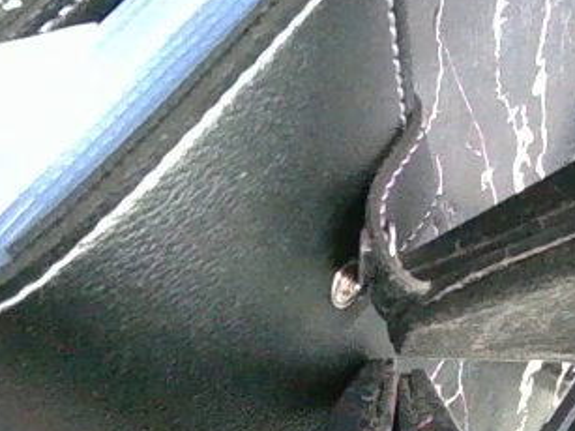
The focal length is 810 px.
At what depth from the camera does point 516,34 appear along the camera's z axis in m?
0.202

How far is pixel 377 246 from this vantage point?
4.68 inches

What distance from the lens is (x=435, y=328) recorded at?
116 mm

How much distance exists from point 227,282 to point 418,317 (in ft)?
0.099

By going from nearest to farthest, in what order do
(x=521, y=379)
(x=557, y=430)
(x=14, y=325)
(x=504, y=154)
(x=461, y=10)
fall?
(x=14, y=325) → (x=461, y=10) → (x=504, y=154) → (x=521, y=379) → (x=557, y=430)

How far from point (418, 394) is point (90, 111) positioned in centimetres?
6.2

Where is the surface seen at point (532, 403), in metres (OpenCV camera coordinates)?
(0.100, 0.076, 0.314)

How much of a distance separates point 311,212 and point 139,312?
0.029m

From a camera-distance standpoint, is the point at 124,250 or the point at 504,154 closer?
the point at 124,250

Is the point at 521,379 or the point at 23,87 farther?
the point at 521,379

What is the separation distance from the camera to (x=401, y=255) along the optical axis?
4.85 inches

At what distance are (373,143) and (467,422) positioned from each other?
0.175 meters

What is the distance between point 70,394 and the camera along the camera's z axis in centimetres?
9.3

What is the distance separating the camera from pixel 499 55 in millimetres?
199

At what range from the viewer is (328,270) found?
12.2 cm

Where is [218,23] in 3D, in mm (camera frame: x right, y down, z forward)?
(-8, -23, 101)

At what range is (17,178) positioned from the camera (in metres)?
0.093

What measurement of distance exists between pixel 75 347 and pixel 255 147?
0.030 meters

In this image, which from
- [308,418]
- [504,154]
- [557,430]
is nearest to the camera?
[308,418]

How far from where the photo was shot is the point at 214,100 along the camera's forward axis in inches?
3.55

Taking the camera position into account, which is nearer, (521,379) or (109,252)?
(109,252)

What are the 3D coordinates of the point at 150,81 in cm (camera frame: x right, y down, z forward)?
(-1.5, -1.5, 9.7)

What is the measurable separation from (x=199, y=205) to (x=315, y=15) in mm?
26
